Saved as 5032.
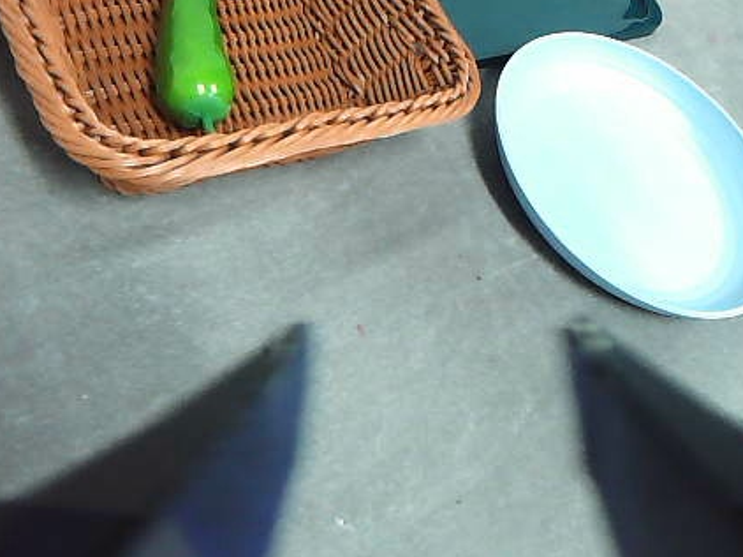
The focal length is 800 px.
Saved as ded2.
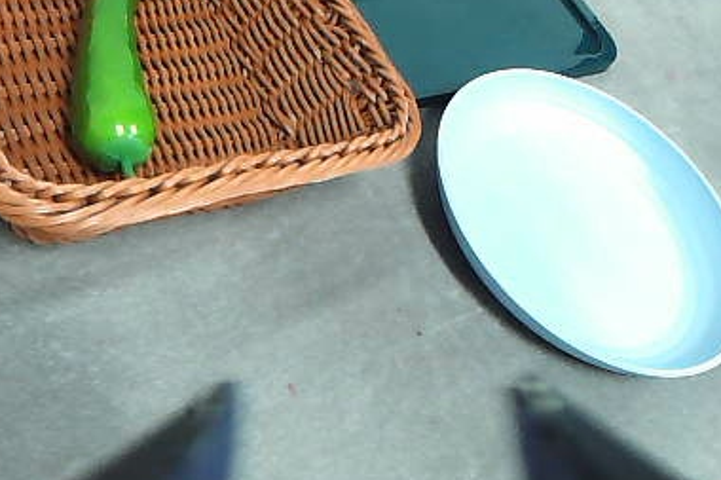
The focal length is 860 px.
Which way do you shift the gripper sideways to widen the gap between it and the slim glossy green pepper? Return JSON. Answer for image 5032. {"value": "right"}
